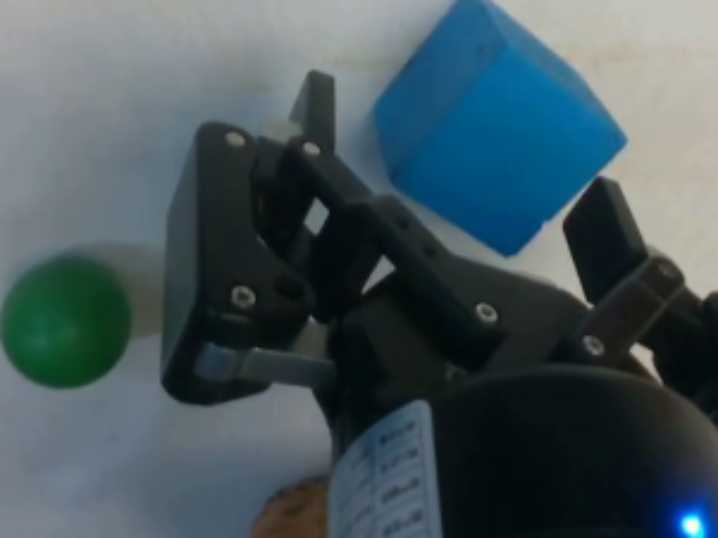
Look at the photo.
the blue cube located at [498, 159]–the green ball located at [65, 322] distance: 15cm
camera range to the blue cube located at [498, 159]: 22cm
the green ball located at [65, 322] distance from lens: 27cm
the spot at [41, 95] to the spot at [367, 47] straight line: 10cm
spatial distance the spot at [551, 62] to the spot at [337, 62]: 7cm
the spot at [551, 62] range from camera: 24cm
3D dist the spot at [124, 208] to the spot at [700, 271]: 22cm
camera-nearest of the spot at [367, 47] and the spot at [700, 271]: the spot at [367, 47]
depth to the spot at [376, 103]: 27cm
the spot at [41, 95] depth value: 26cm
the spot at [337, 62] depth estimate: 26cm
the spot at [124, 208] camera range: 29cm
